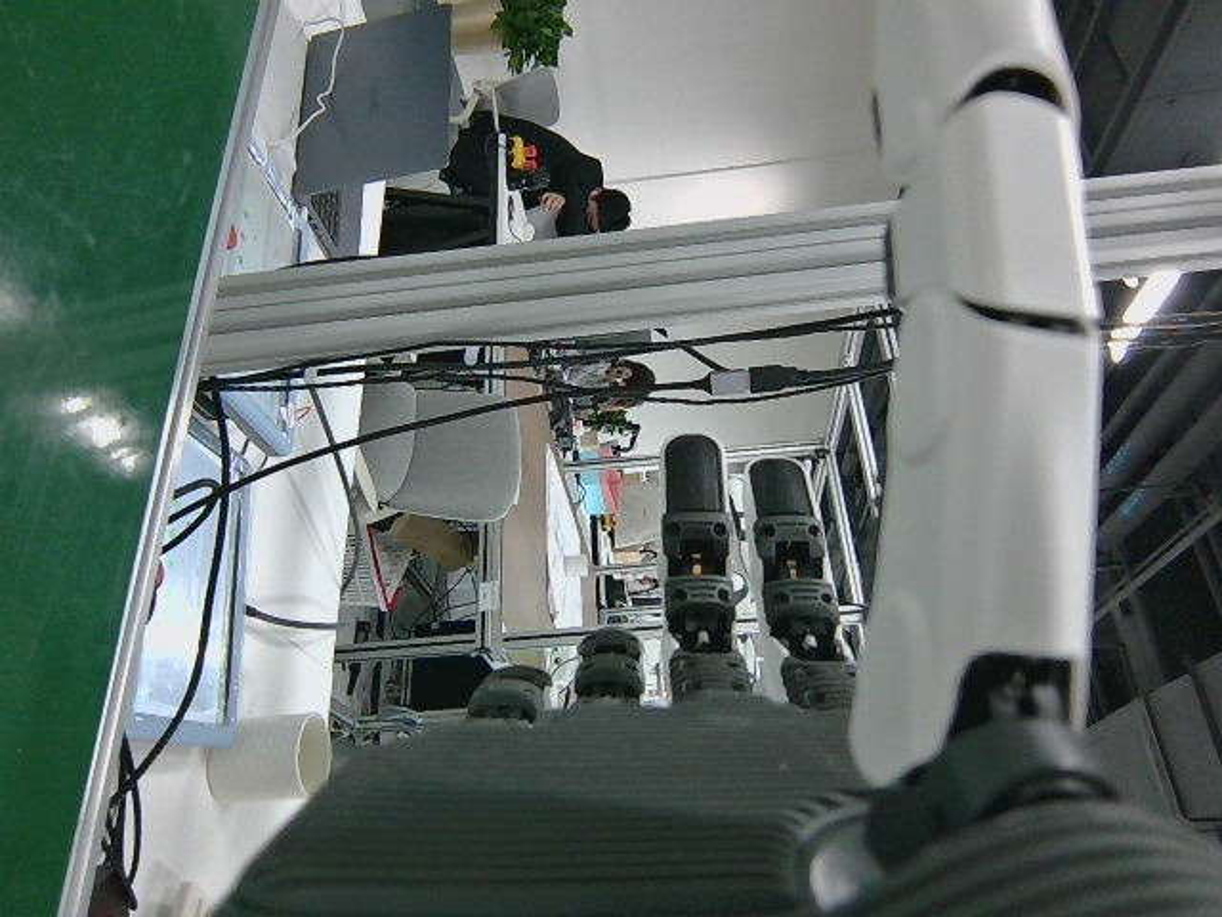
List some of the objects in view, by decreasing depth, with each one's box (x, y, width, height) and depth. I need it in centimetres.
1. gray chair: [359, 382, 162, 140]; 191.2 cm
2. laptop: [292, 6, 161, 252]; 122.5 cm
3. white cardboard tube: [206, 713, 124, 87]; 85.2 cm

